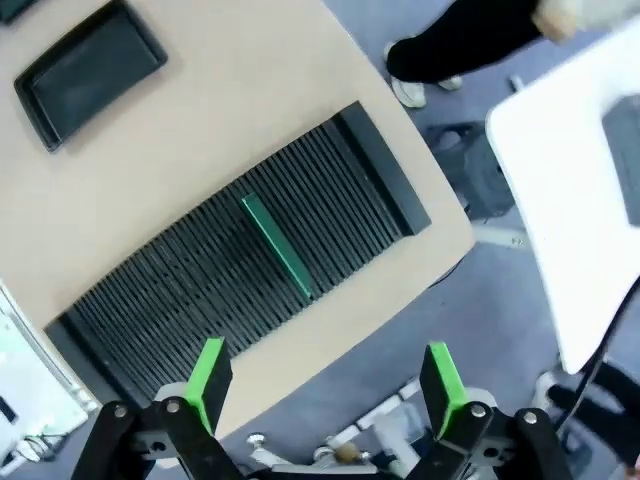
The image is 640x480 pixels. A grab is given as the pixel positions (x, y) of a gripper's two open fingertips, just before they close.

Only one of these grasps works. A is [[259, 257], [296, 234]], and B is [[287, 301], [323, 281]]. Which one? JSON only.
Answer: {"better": "A", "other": "off_balance"}

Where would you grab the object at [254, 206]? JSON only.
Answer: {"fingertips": [[267, 255], [291, 238]]}

